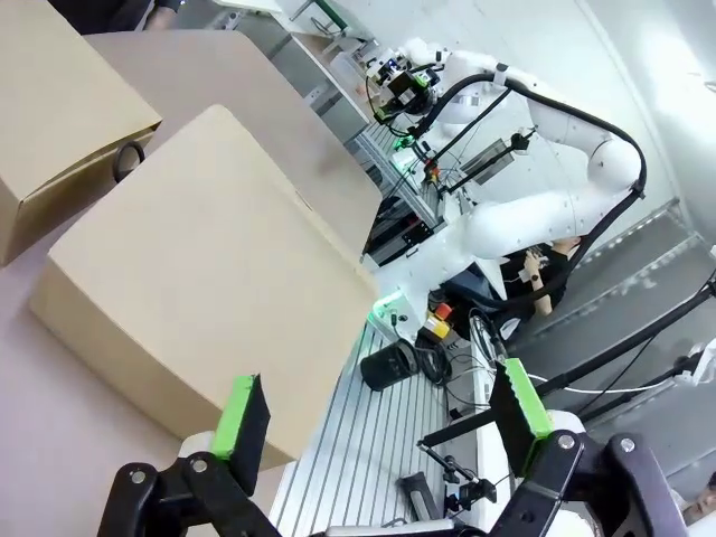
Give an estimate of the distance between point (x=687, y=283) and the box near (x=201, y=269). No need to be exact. About 3.3 meters.
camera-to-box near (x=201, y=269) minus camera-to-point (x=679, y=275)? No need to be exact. About -2.1 meters.
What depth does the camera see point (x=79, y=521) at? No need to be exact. About 0.2 meters.
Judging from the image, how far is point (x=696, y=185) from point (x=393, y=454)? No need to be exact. About 3.2 meters.
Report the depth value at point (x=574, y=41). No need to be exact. About 2.5 meters.
